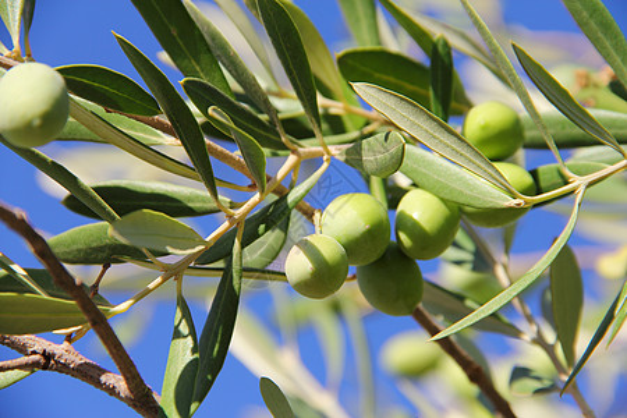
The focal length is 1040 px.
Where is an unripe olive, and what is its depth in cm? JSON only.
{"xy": [392, 282], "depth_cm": 29.5}
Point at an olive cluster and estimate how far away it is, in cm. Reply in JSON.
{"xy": [411, 227], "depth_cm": 28.5}
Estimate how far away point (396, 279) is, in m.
0.29
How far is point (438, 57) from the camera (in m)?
0.30
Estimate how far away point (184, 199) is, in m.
0.28
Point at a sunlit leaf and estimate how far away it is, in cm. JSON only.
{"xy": [219, 326], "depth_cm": 25.7}
